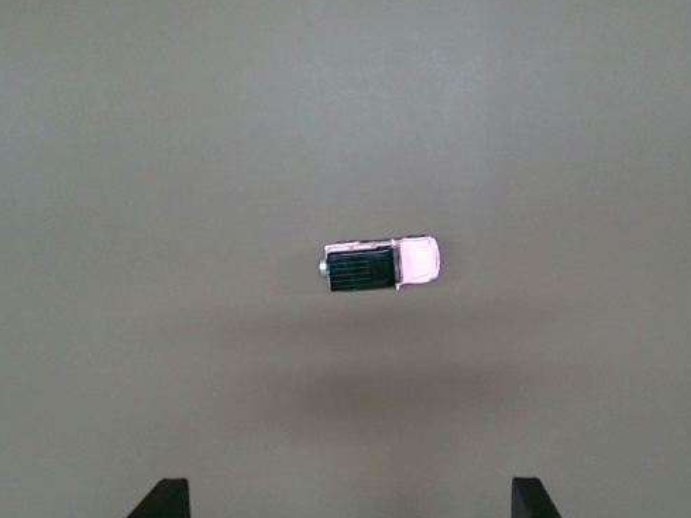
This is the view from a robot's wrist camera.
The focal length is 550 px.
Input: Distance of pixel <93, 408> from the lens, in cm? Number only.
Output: 68.9
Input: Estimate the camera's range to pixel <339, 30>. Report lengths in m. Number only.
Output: 0.597
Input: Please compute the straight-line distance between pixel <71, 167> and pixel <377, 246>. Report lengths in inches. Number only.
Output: 14.2
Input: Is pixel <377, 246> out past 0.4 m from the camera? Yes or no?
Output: Yes
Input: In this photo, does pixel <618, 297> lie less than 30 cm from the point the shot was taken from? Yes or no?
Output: No
